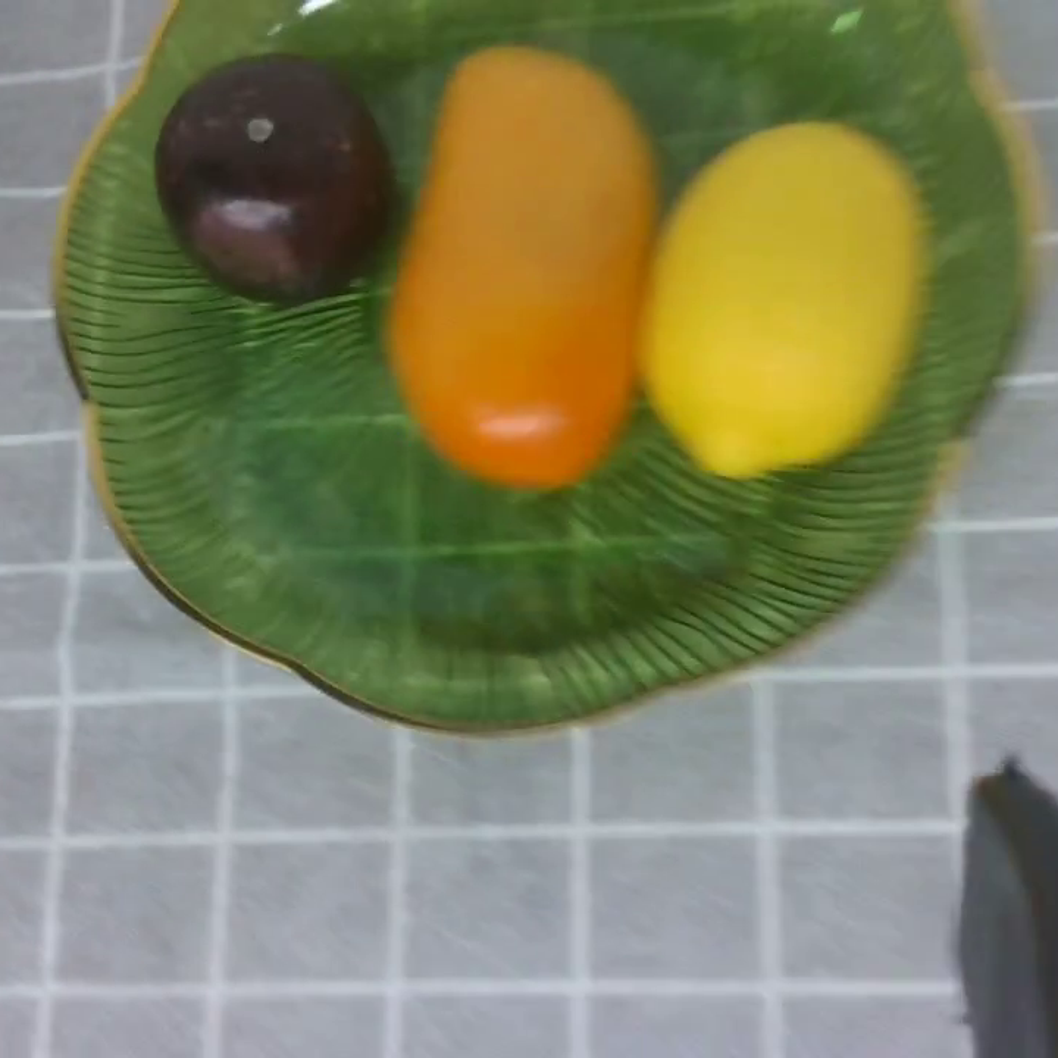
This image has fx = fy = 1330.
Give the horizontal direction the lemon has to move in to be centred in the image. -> left
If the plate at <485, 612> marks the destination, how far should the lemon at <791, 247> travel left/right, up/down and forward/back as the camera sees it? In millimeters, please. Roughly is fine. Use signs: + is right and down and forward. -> (-72, 86, 52)
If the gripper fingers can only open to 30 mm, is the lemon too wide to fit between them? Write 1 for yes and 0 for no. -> 1
